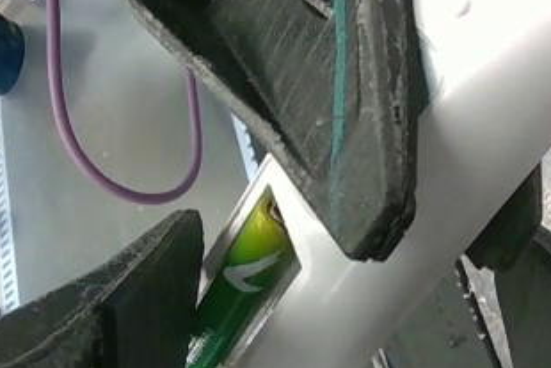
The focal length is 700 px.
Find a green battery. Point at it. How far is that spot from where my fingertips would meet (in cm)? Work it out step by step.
Where the fingertips would meet: at (345, 221), depth ≈ 14.9 cm
Green battery: at (258, 258), depth ≈ 13.1 cm
Forward = object depth - fingertip depth = 13.1 - 14.9 = -1.8 cm
Right of the fingertips ≈ -1.6 cm
Down from the fingertips ≈ 0.5 cm
Distance = √(forward² + right² + down²) = √((-1.8)² + (-1.6)² + 0.5²) = 2.5 cm
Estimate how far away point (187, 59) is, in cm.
12.1
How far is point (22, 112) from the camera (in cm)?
72.9
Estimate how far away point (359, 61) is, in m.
0.097
